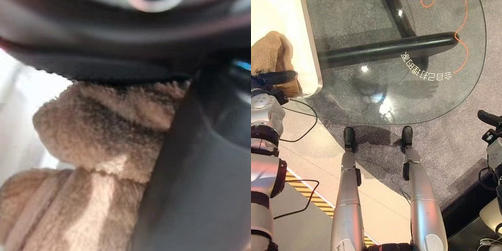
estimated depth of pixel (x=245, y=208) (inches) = 2.2
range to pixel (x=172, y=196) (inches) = 2.4
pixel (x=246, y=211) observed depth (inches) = 2.2
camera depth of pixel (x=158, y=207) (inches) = 2.5
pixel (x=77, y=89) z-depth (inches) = 3.1
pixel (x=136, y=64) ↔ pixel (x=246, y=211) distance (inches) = 2.3
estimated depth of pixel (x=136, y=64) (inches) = 2.5
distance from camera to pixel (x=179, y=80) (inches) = 2.8
